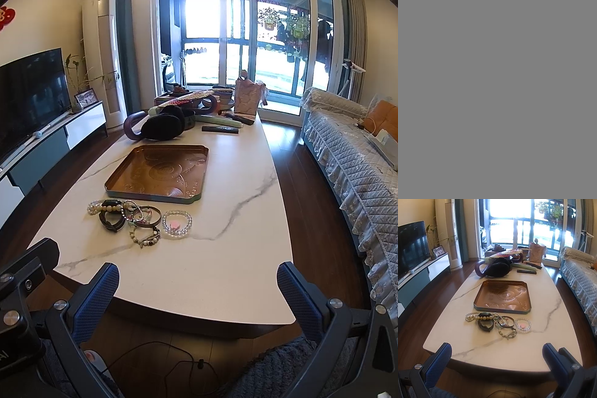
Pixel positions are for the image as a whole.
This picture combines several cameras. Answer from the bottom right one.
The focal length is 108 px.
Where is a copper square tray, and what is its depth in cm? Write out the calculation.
Position in the image: (502, 296)
Edges: (476, 294), (530, 298)
Size in pixels = √((530 - 476)² + (298 - 294)²) = 54 px
Real size ≈ 26.8 cm
Depth = focal length · real size / size in pixels = 108 · 26.8 / 54 = 53.6 cm
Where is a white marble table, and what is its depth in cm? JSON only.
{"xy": [530, 350], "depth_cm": 32.2}
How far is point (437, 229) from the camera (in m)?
1.23
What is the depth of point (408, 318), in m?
0.99
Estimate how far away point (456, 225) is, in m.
1.46
